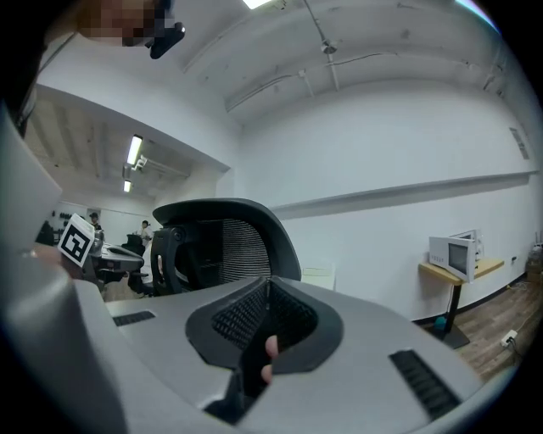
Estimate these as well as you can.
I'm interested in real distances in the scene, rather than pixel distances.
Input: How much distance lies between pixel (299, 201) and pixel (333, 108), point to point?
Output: Approximately 1.35 metres
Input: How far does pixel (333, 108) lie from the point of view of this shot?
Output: Approximately 1.29 metres
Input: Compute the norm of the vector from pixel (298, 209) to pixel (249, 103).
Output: Approximately 1.84 metres
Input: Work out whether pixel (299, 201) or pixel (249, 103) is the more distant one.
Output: Pixel (249, 103)
